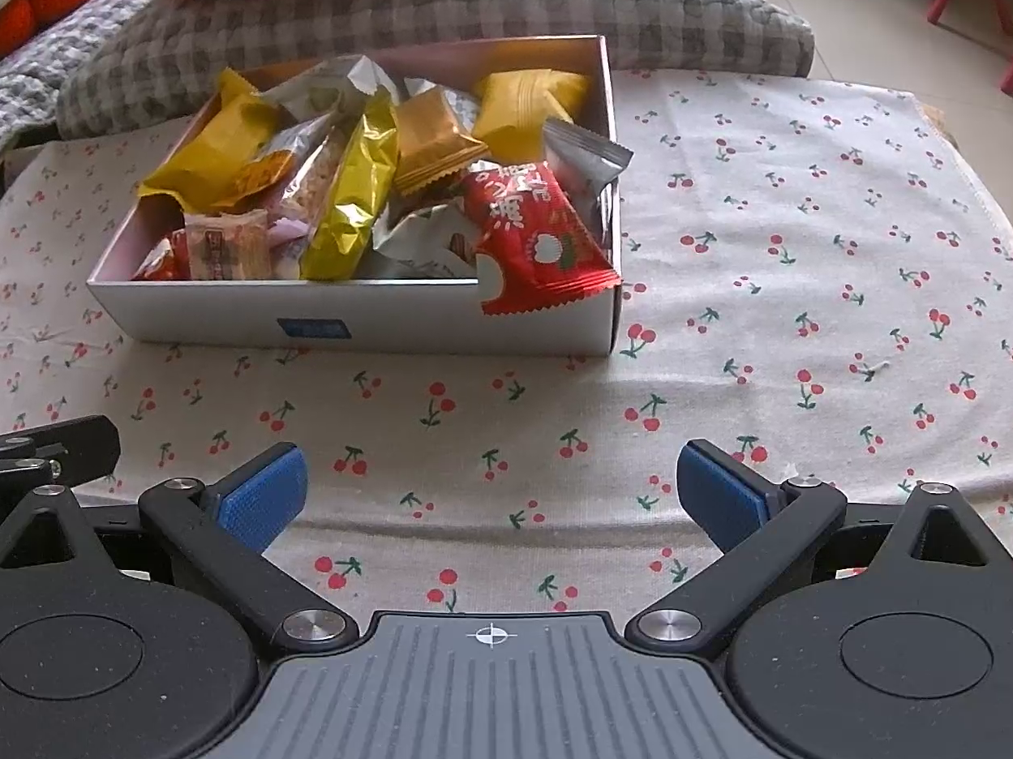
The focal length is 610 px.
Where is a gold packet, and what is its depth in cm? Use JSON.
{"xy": [521, 100], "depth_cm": 28.4}
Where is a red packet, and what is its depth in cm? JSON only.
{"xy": [538, 257], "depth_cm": 20.6}
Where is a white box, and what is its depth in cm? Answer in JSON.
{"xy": [345, 315], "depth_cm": 24.0}
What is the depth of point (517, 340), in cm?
24.1
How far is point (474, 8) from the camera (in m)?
0.38
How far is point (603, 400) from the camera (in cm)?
23.4
